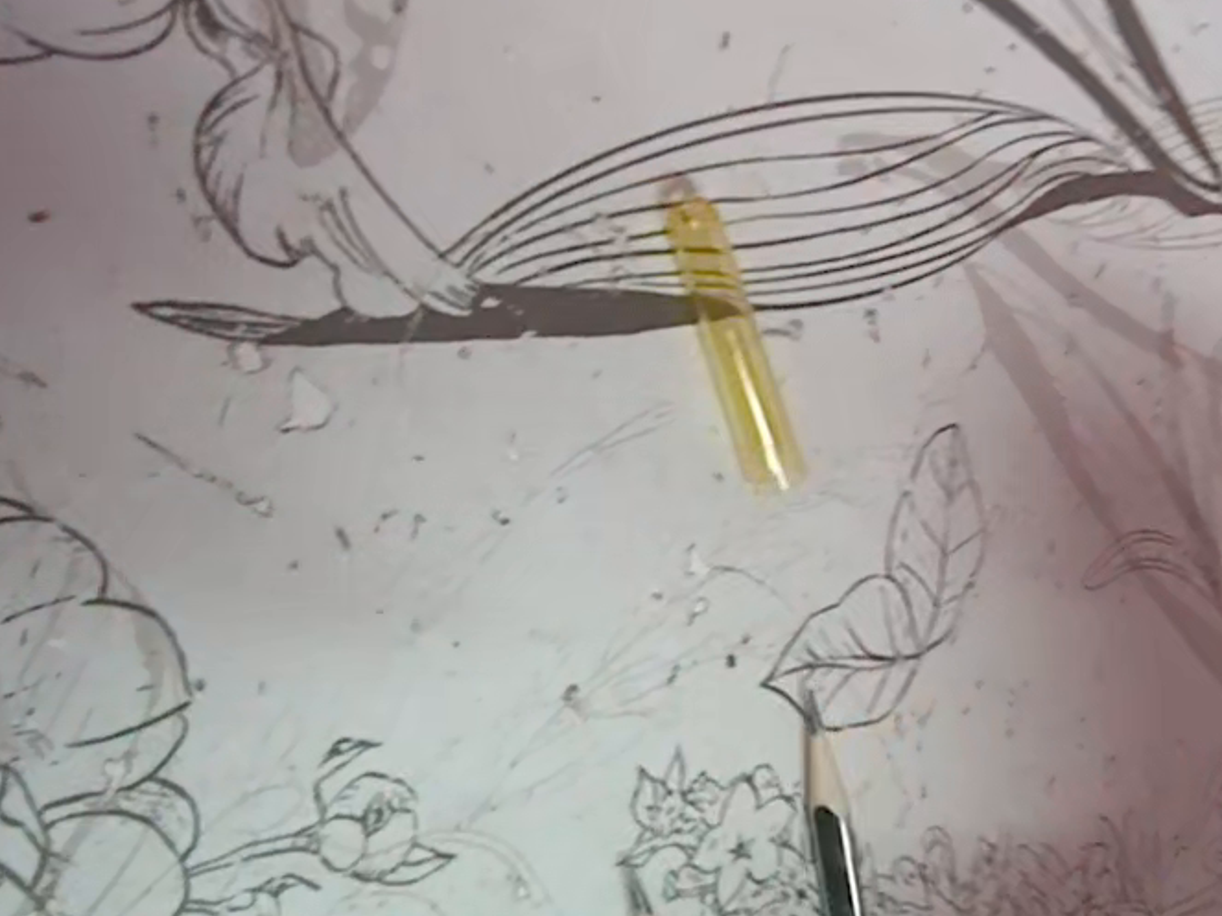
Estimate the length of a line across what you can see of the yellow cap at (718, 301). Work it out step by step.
True size ≈ 5.4 cm
Edges: (678, 178), (780, 490)
Apparent size = sqrt((780 - 678)^2 + (490 - 178)^2) = 328 px
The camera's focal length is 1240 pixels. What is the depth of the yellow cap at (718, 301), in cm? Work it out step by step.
Distance = focal length * true size / apparent size = 1240 * 5.4 / 328 = 20.4 cm
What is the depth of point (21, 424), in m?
0.143
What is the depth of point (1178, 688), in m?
0.303
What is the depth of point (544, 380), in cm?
18.8
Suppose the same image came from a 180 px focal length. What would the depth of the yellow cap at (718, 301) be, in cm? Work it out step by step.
Distance = focal length * true size / apparent size = 180 * 5.4 / 328 = 3.0 cm
